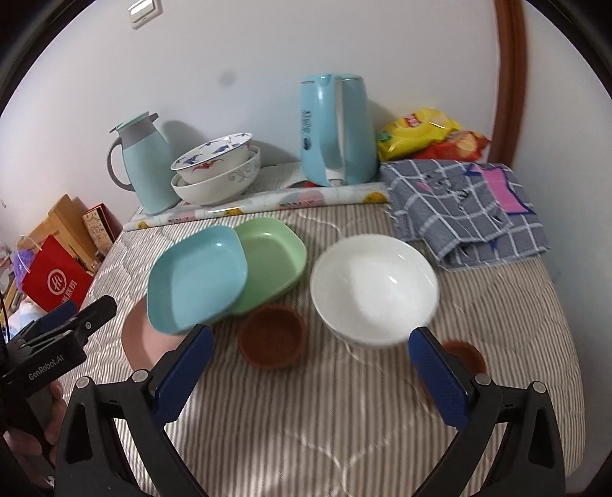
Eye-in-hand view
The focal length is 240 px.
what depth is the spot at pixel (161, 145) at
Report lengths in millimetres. That's 403 mm.
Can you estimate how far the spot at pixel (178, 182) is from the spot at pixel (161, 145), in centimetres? Around 11.3 cm, point to point.
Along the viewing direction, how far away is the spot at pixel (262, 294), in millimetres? The spot at pixel (262, 294) sits about 285 mm away.
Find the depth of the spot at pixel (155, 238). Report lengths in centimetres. I'd say 41.2 cm.
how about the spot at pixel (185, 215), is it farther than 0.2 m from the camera Yes
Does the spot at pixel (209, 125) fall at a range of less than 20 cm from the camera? No
